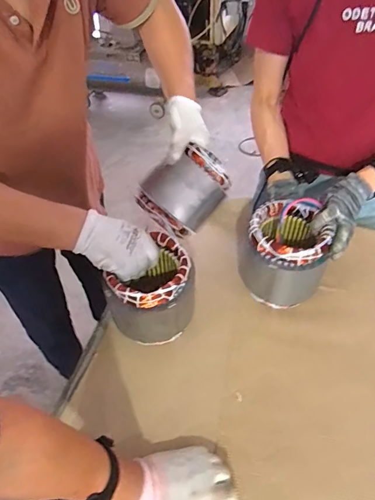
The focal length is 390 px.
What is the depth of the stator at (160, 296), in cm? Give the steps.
Opposite edges: (151, 231), (151, 345)
Real size ~ 20.0 cm
Size in the image = 345 - 231 = 114 px
Distance from the camera = focal length * real size / size in the image = 390 * 20.0 / 114 = 68.4 cm
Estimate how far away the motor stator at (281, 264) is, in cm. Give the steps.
Opposite edges: (281, 202), (281, 309)
Real size ~ 20.1 cm
Size in the image = 309 - 202 = 107 px
Distance from the camera = focal length * real size / size in the image = 390 * 20.1 / 107 = 73.3 cm
